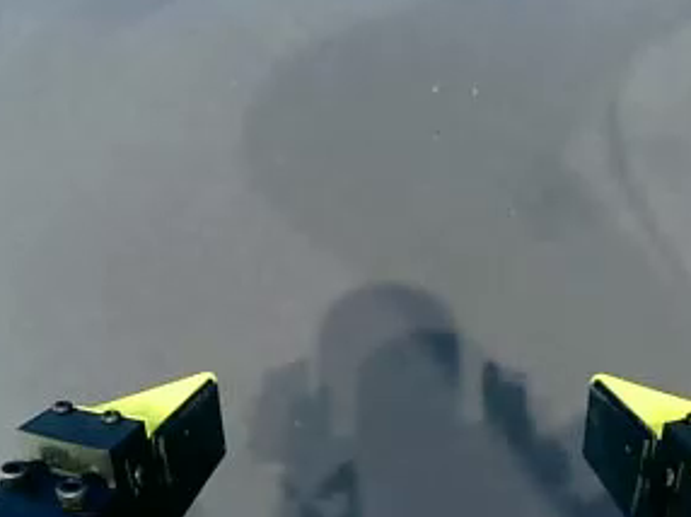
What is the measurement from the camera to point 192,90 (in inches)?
11.72

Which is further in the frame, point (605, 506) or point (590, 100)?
point (590, 100)

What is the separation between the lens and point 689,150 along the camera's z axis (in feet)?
0.815

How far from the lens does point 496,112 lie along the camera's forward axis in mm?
269

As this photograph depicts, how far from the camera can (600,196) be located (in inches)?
9.85

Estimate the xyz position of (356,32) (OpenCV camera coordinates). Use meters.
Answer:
(0.005, -0.138, 0.293)

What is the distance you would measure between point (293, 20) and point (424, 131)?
0.117 meters

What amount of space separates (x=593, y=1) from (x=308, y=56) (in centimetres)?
19.5

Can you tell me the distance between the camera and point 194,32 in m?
0.310

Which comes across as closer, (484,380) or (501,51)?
(484,380)

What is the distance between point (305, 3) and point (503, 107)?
0.147m

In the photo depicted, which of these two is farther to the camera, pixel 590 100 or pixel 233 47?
pixel 233 47

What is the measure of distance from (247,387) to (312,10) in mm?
231

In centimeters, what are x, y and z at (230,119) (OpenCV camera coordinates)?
(-6.9, -8.0, 28.9)

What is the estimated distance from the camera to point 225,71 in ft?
0.978

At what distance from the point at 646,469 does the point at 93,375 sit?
0.274 meters

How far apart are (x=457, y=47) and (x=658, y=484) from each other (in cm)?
27.0

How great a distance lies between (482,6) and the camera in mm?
287

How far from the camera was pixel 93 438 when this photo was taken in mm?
73

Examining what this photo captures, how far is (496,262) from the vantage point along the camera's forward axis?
0.250 meters

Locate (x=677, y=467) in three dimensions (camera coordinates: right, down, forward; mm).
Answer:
(51, 36, 65)
